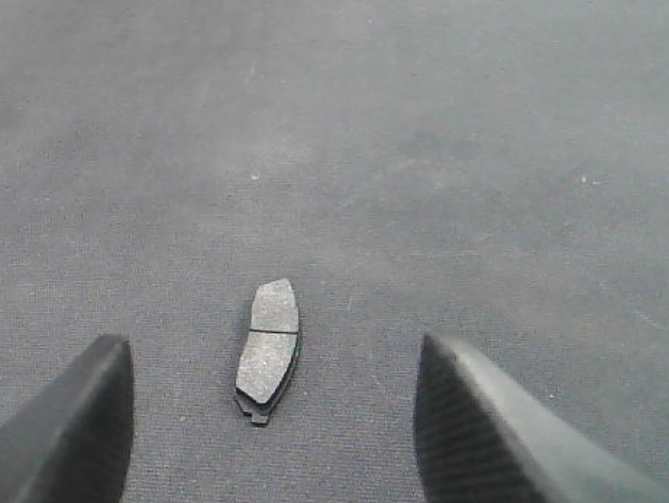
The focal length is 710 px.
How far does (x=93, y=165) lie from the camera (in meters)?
0.614

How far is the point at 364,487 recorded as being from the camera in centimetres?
41.8

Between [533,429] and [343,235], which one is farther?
[343,235]

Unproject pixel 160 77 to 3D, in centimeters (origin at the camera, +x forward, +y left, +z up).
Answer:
(72.3, 18.1, 18.0)

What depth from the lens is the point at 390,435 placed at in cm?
44.1

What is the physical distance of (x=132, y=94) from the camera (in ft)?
2.291

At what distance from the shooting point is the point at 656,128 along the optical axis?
26.61 inches

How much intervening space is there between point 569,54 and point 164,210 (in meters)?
0.468

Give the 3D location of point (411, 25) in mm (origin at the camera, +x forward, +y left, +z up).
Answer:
(816, -89, 259)

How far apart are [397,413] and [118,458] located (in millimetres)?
357

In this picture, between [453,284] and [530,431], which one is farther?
[453,284]

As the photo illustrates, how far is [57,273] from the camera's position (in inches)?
20.55

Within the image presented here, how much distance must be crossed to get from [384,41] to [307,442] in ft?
1.635

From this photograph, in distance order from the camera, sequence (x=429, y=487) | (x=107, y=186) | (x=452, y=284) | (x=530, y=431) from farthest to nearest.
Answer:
(x=107, y=186), (x=452, y=284), (x=429, y=487), (x=530, y=431)

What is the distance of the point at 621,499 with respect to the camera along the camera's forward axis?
0.078m

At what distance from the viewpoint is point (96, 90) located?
0.701m

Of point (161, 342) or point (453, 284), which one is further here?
point (453, 284)

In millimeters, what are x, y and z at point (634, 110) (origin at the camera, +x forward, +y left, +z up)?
(696, -282, 133)

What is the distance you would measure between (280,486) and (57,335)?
0.187m

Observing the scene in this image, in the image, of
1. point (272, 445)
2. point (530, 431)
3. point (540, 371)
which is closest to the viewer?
point (530, 431)

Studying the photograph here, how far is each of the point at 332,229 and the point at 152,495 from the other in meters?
0.241

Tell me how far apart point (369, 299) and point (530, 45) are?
1.362ft

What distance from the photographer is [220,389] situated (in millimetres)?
458
